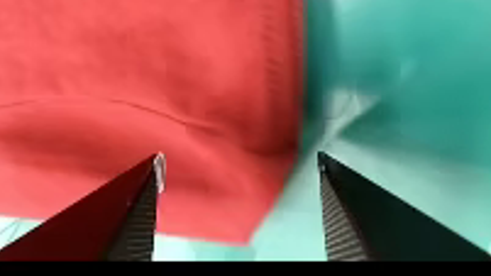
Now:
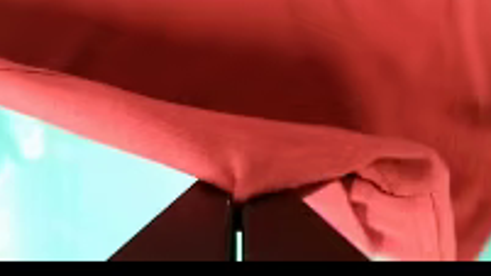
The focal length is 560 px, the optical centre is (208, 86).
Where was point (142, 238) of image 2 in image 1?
on the gripper
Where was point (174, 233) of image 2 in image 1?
on the gripper
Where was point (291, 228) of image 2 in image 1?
on the gripper
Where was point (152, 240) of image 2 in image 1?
on the gripper
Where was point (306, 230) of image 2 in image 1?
on the gripper
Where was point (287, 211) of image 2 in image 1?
on the gripper
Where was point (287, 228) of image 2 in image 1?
on the gripper
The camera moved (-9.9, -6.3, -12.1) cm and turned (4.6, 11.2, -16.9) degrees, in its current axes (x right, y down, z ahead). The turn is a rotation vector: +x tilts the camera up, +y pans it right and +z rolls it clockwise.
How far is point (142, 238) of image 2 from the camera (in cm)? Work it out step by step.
In image 1: it moves with the camera, so can't triangulate
Depth by eye ≈ 11.2 cm
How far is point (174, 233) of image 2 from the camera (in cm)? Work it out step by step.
In image 1: it moves with the camera, so can't triangulate
Depth by eye ≈ 11.4 cm
